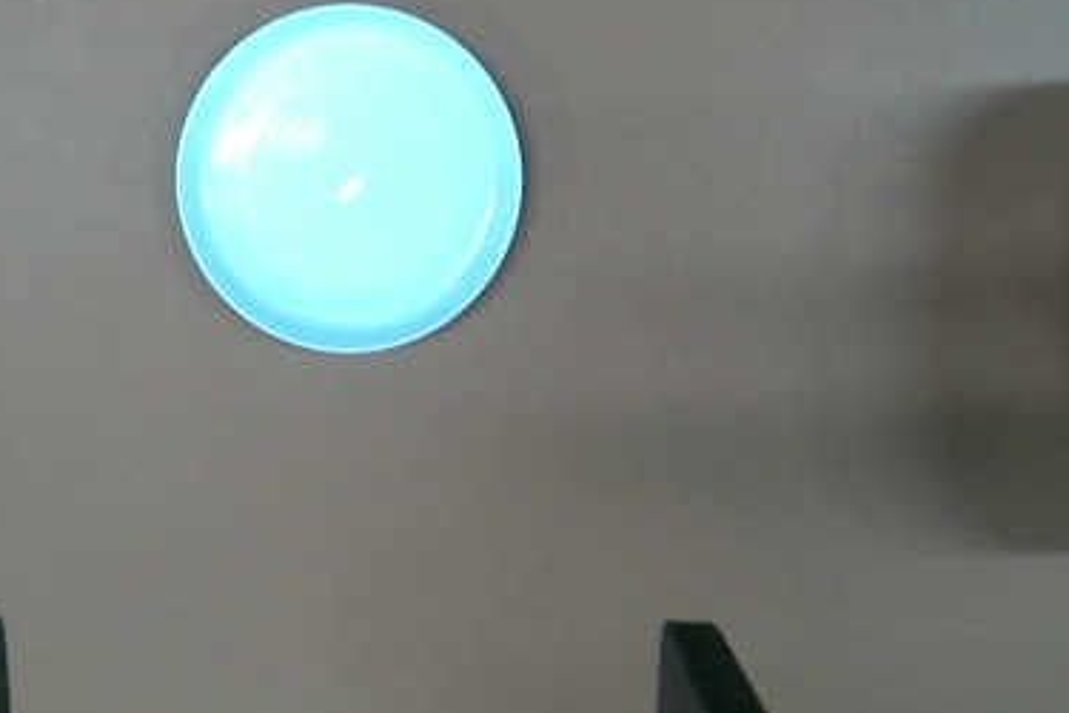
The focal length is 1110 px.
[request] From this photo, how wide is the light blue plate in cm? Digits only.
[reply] 18.4
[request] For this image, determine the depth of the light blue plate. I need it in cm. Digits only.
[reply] 60.2
